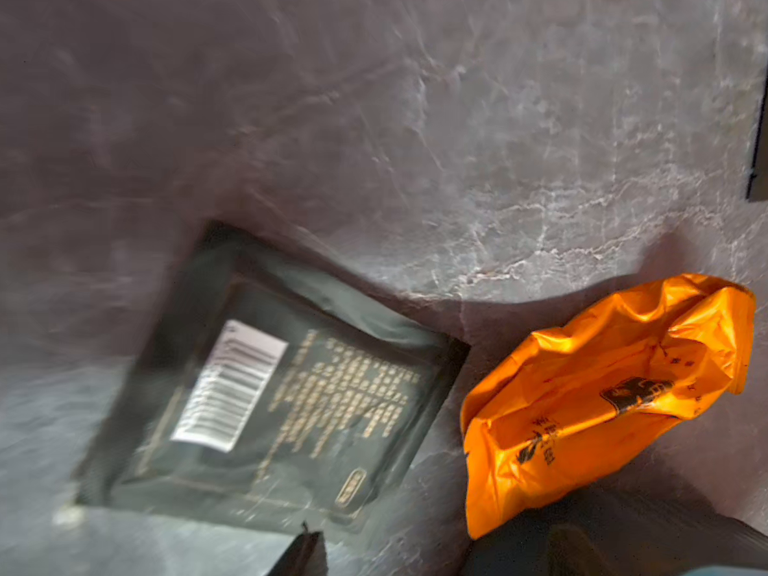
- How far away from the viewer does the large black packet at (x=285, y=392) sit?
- Somewhere near 13.2 centimetres.
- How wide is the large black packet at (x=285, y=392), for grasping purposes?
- Probably around 9.0 centimetres.
